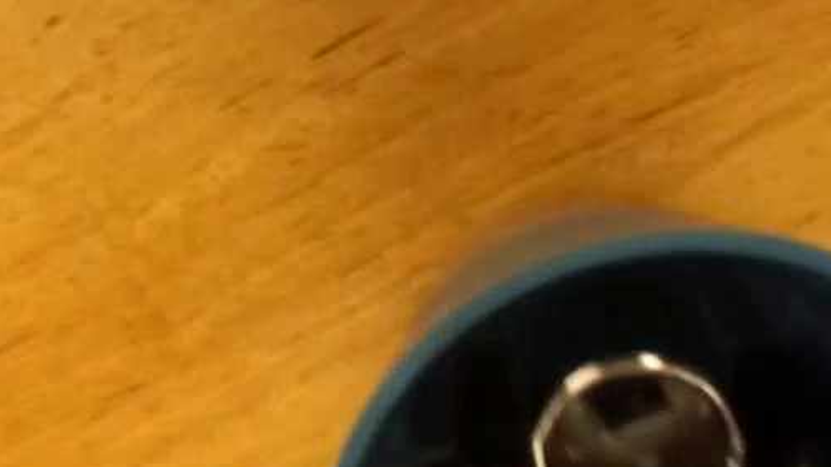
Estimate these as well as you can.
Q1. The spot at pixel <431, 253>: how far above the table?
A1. Roughly 0.0cm

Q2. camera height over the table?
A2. Roughly 20.3cm

